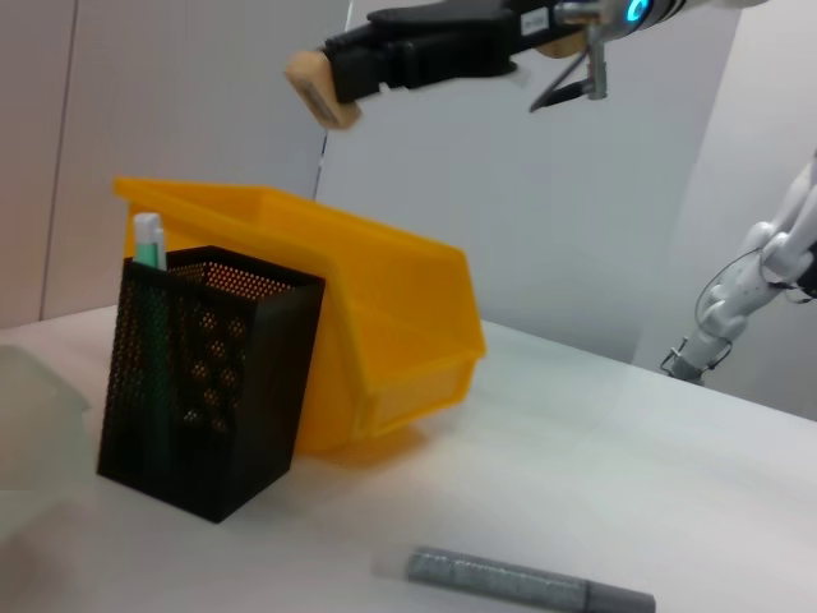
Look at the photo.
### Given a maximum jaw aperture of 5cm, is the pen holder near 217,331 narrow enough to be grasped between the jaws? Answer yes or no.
no

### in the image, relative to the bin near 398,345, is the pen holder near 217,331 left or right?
left

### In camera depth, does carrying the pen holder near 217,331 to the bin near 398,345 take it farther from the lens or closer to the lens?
farther

